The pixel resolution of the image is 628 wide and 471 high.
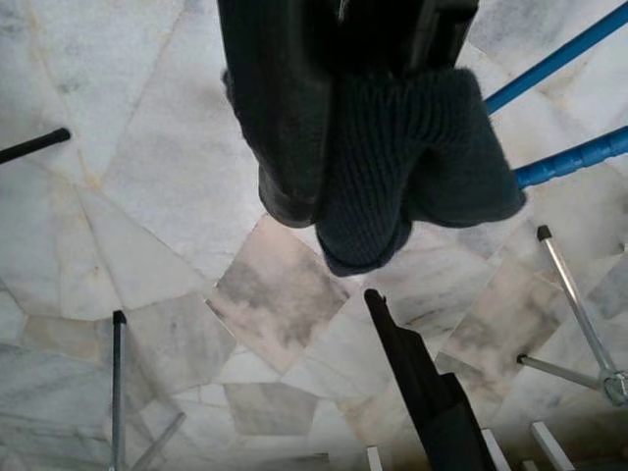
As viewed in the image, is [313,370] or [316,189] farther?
[313,370]

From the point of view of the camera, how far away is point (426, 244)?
91.2cm

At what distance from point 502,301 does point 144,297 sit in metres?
0.827

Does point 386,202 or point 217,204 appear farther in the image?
point 217,204

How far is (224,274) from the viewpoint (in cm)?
88.2

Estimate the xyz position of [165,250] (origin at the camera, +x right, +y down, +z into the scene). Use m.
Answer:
(-0.334, 0.050, 0.884)

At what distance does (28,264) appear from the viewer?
908 mm

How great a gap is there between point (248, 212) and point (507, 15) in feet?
2.305

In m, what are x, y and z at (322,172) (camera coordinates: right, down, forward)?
(0.001, -0.009, 0.066)

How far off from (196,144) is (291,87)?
0.930 m

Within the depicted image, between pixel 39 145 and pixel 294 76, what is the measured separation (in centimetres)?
95.0

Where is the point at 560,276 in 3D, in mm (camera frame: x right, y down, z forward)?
(552, 108, 889)

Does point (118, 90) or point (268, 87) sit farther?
point (118, 90)

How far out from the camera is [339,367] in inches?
37.33

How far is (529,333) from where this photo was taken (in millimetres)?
958

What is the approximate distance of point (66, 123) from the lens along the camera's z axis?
90.1cm

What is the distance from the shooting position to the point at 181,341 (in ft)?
2.945

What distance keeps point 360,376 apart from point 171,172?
670 mm

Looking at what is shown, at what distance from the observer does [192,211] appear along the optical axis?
35.59 inches

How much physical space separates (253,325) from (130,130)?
0.528m

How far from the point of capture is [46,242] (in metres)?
0.917
